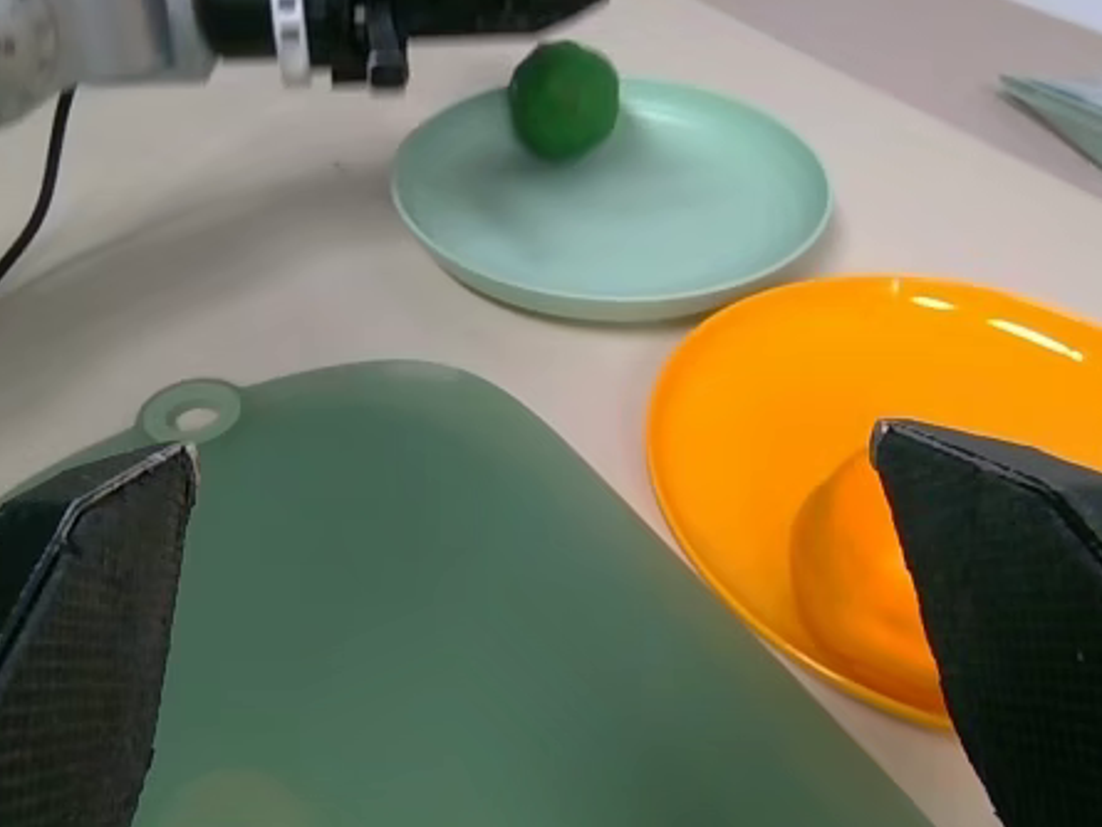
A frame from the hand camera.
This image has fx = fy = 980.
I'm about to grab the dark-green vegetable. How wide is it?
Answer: 5.5 centimetres
